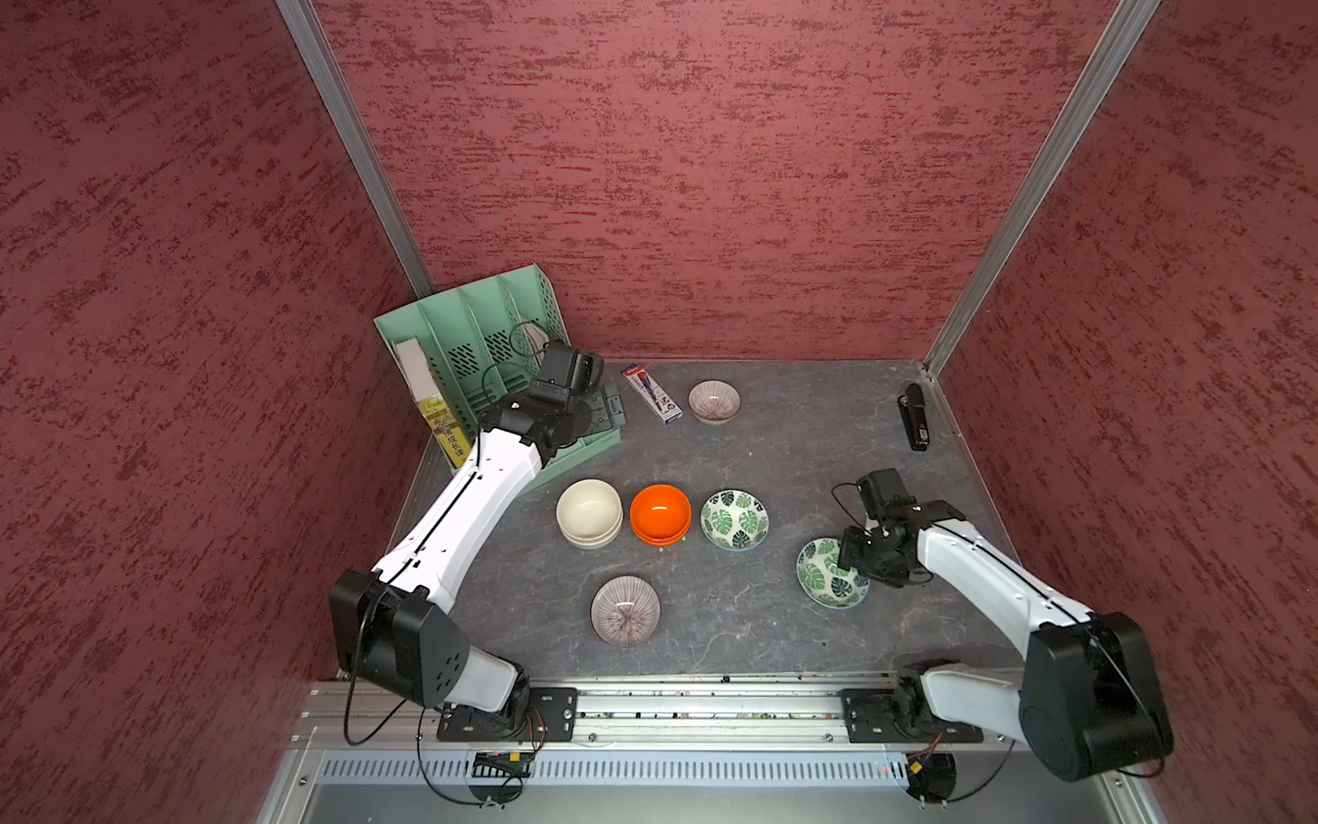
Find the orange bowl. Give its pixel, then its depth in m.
(660, 516), 0.928 m
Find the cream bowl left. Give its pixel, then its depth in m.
(590, 511), 0.927 m
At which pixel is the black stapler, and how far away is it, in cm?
(911, 406), 113.3 cm
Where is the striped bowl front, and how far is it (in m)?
(625, 610), 0.843 m
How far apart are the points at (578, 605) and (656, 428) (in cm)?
40.5
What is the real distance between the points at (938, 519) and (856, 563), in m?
0.201
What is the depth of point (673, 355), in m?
1.260
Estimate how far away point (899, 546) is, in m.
0.647
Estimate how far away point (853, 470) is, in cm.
103.9
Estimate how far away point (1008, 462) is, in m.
1.007
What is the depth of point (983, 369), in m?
1.097
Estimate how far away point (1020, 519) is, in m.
0.969
